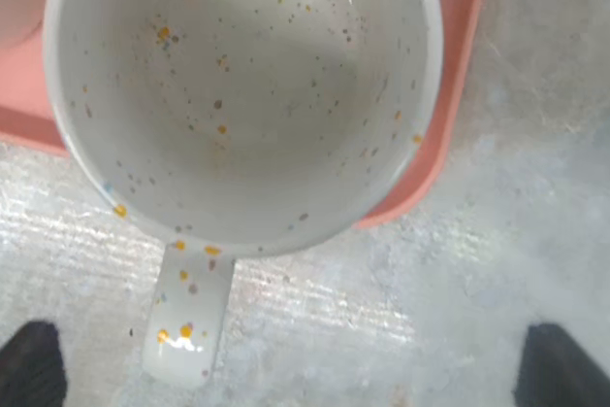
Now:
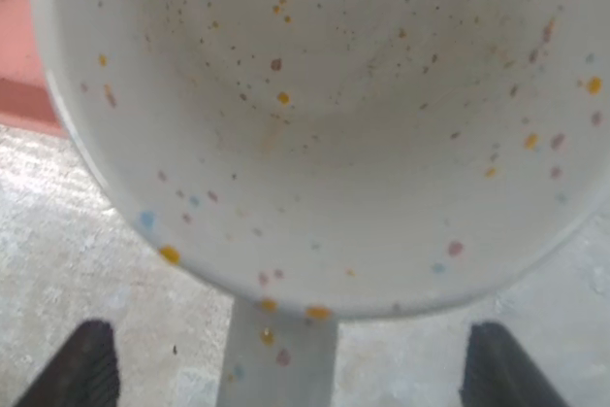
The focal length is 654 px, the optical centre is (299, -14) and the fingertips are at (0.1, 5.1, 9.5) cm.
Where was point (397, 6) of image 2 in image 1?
[310, 62]
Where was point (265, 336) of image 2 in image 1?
[181, 273]
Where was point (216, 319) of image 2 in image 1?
[165, 307]
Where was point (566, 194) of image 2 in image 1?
[369, 182]
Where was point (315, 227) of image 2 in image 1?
[221, 206]
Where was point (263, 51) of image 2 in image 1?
[208, 94]
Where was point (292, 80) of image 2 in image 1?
[229, 116]
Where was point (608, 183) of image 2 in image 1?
[396, 178]
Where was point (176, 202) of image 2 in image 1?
[126, 180]
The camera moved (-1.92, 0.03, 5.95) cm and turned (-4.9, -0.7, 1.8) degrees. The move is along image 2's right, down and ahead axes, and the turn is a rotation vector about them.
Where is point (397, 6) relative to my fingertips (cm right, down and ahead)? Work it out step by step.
Same point in image 1: (310, 62)
Lens distortion: small
Without the rotation = (310, 62) rotated by (4.9, 0.7, -1.8) degrees = (319, 5)
Disparity in x = 319 - 397 = -78 px
Pixels from centre = 319 - 299 = 20 px
Depth = (focal length · move right - pixels from centre · move ahead) / disparity = (654 · (-1.92) - 20 · 5.95) / (-78) = (-1255.68 - 119) / (-78) = -1374.68 / (-78) = 17.6 cm
Right of the camera = (x - centre x) · depth / focal length = (397 - 299) · 17.6 / 654 = 2.6 cm
Down from the camera = (y - centre y) · depth / focal length = (6 - (-14)) · 17.6 / 654 = 0.5 cm
From the fingertips = (right, down, depth) - fingertips = (2.6, 0.5, 17.6) - (0.1, 5.1, 9.5) = (2.5, -4.6, 8.1) cm
Is that point where the fingertips would close? no
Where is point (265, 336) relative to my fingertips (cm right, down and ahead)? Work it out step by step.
Same point in image 1: (181, 273)
Lens distortion: small
Without the rotation = (181, 273) rotated by (4.9, 0.7, -1.8) degrees = (201, 211)
Disparity in y = 211 - 336 = -125 px
Pixels from centre = 211 - (-14) = 225 px
Depth = (focal length · move down - pixels from centre · move ahead) / disparity = (654 · 0.03 - 225 · 5.95) / (-125) = (19.62 - 1338.75) / (-125) = -1319.13 / (-125) = 10.6 cm
Right of the camera ≈ -0.5 cm
Down from the camera ≈ 5.3 cm
From the fingertips = (right, down, depth) - fingertips = (-0.5, 5.3, 10.6) - (0.1, 5.1, 9.5) = (-0.6, 0.2, 1.1) cm
Is that point where the fingertips would close? maybe
